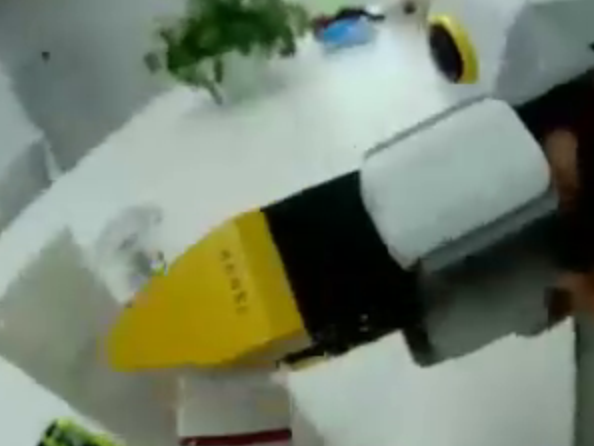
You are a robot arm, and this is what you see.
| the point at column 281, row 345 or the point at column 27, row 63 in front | The point at column 281, row 345 |
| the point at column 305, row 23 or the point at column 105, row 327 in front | The point at column 105, row 327 |
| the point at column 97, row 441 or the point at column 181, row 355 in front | The point at column 181, row 355 |
